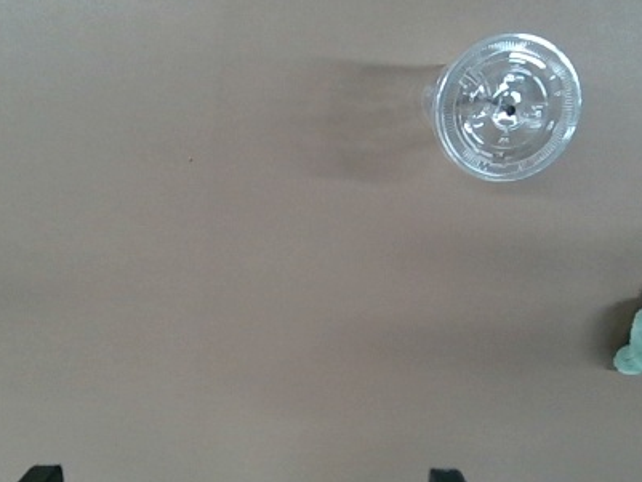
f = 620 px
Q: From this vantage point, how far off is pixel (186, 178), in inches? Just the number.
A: 22.5
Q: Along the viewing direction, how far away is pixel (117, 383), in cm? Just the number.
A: 62.5
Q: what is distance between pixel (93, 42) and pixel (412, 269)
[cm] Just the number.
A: 35.8
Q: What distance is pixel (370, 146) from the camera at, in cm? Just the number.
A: 57.4
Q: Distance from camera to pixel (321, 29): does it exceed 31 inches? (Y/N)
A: N.
